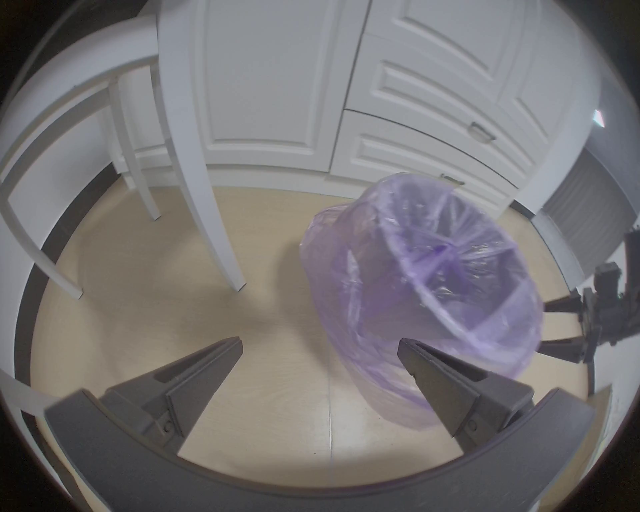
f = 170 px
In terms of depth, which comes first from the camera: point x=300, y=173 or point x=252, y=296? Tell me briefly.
Should be point x=252, y=296.
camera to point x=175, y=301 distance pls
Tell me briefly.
27.6 centimetres, roughly.
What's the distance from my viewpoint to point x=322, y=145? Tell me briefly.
Depth: 40.3 centimetres.
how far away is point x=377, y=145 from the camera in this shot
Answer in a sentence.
It's 39.8 centimetres away.
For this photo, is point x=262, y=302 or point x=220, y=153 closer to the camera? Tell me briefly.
Should be point x=262, y=302.
